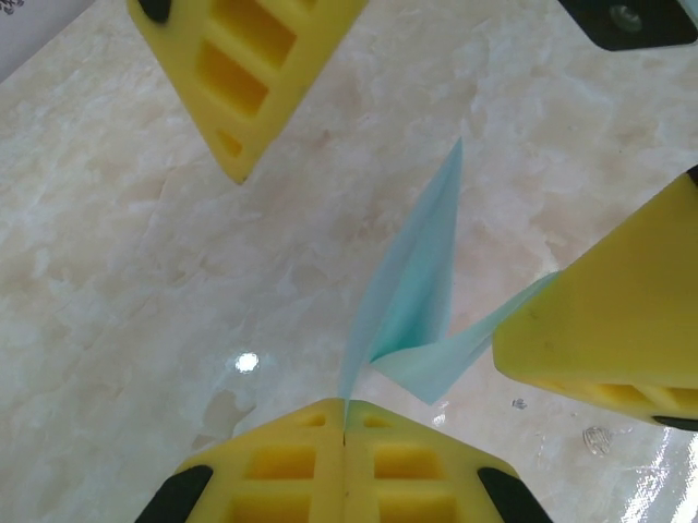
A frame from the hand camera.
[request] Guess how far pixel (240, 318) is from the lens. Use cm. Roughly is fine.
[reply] around 29 centimetres
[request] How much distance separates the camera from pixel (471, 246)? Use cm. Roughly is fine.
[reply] around 28 centimetres
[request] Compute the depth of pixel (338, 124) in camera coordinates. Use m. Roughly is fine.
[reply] around 0.34 metres
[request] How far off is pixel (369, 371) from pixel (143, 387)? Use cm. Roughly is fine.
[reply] around 15 centimetres
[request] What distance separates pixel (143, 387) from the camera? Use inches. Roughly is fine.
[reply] around 11 inches
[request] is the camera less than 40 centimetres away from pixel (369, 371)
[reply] yes
